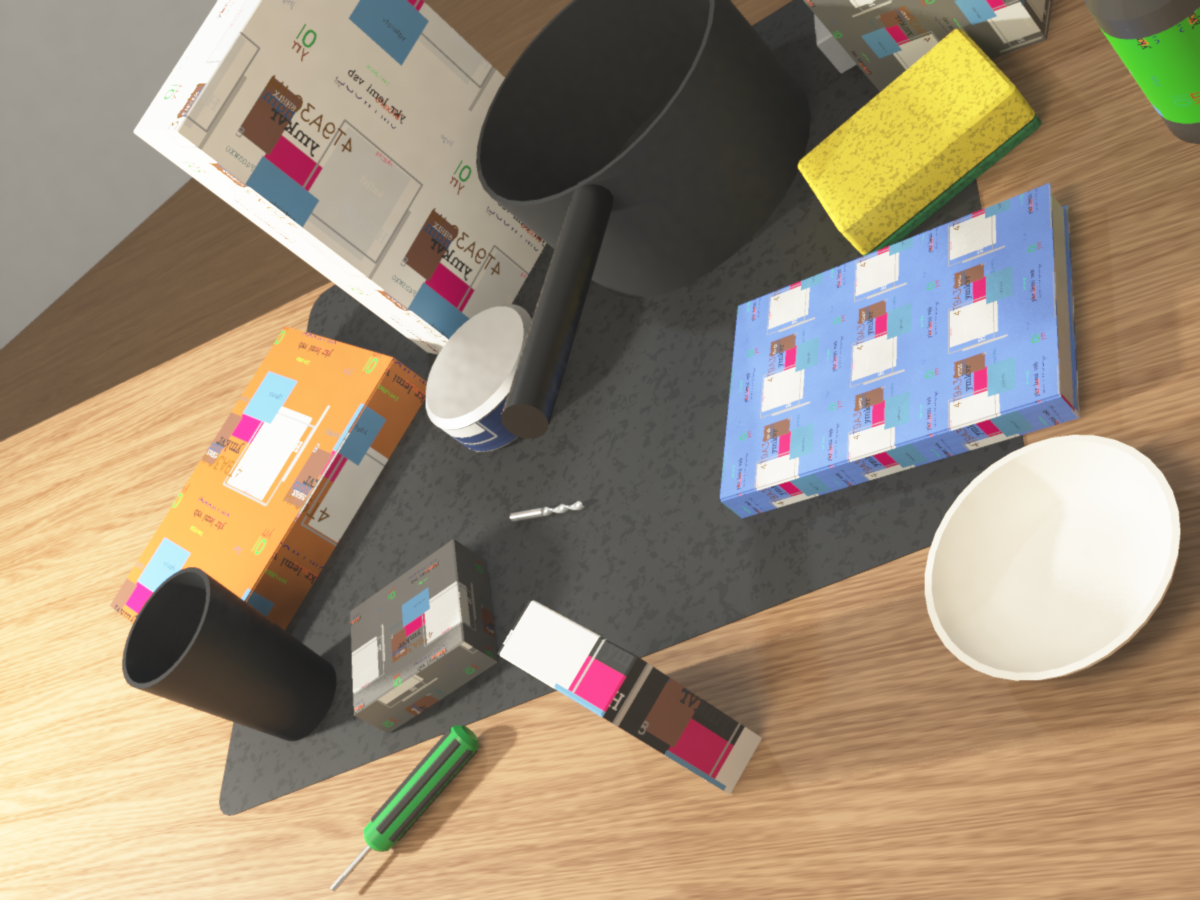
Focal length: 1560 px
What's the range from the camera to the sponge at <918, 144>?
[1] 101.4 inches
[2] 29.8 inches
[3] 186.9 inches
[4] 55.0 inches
2
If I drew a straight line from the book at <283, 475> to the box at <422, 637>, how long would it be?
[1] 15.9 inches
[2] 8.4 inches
2
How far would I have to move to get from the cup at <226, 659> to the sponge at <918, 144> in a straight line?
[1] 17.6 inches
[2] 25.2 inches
1
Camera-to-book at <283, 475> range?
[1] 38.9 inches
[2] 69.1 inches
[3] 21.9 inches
1
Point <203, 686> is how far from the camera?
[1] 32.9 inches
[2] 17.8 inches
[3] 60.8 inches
1
